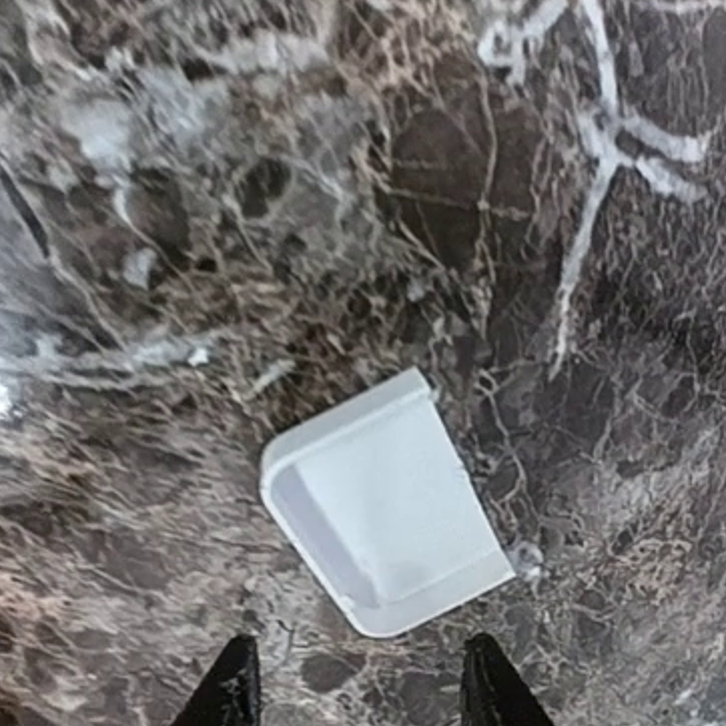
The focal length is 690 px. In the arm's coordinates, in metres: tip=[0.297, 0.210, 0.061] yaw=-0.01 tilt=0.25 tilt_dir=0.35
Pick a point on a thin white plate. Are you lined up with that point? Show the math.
Thin white plate: pixel (366, 484)
Spot straight below the gripper: (311, 507)
Gap right in the image ~ 0.011 m
Gap up in the image ~ 0.003 m
Image right, in the arm's axes = (cos(yaw), sin(yaw)) = (cos(-0.01), sin(-0.01)) = (1.000, -0.010)
Image up, in the arm's axes = (-sin(yaw), cos(yaw)) = (0.010, 1.000)
Move = gap right * image right + gap up * image up = 0.011 * (1.000, -0.010) + 0.003 * (0.010, 1.000) = (0.011, 0.003) m
New position = tip + move = (0.297, 0.210) + (0.011, 0.003) = (0.308, 0.213) m
Distance to move = sqrt(0.011**2 + 0.003**2) = 0.011 m
Lined up (within 0.02 m)? 0.011 < 0.02, so yes
